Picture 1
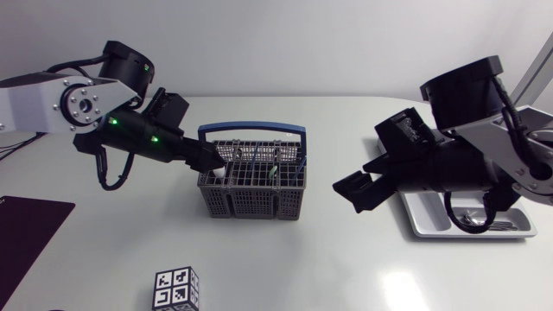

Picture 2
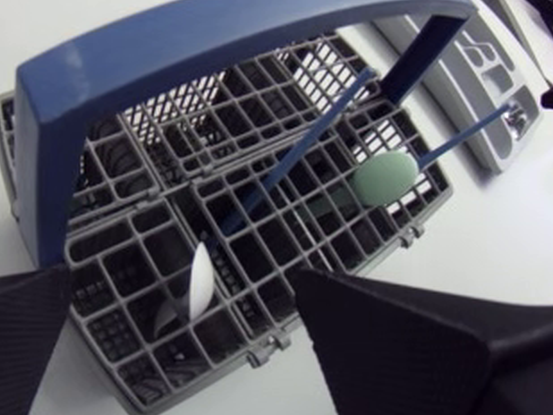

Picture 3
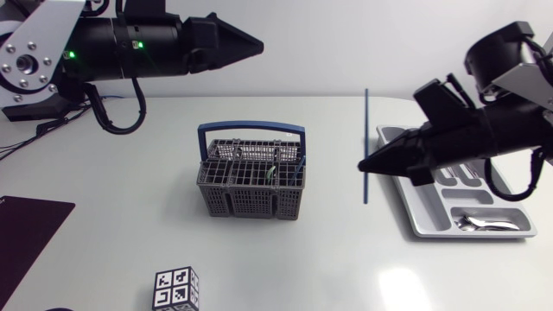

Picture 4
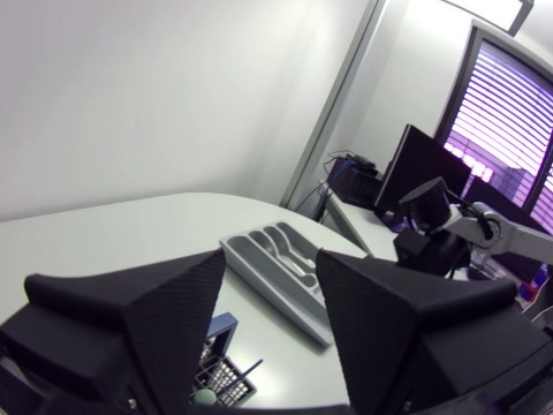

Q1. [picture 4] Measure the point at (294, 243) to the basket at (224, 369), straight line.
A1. 0.560 metres.

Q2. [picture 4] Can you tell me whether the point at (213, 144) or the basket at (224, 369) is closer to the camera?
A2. The basket at (224, 369).

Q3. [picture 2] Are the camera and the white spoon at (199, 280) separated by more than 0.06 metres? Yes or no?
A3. Yes.

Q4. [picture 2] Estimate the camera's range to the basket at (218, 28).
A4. 0.076 metres.

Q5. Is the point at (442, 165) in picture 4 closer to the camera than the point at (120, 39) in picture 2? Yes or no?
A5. No.

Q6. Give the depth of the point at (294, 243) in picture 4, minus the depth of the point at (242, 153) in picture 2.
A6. 0.647 metres.

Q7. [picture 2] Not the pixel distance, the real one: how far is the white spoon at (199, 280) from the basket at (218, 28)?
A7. 0.095 metres.

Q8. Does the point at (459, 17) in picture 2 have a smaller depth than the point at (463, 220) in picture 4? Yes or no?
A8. Yes.

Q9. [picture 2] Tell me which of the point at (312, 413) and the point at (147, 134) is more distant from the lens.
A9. The point at (312, 413).

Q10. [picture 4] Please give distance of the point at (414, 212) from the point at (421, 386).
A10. 0.296 metres.

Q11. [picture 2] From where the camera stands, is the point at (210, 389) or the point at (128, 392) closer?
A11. The point at (128, 392).

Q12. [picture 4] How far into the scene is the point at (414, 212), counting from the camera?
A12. 0.295 metres.

